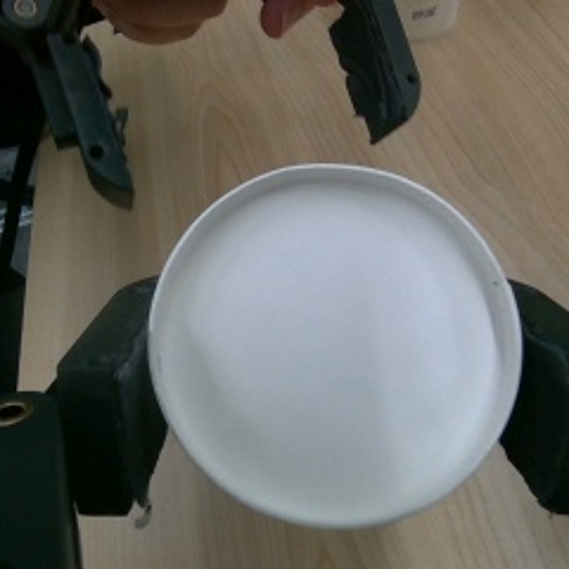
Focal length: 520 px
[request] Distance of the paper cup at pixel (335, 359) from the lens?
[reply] The camera is 3.1 inches from the paper cup at pixel (335, 359).
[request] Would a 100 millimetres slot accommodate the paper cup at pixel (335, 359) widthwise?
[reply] yes
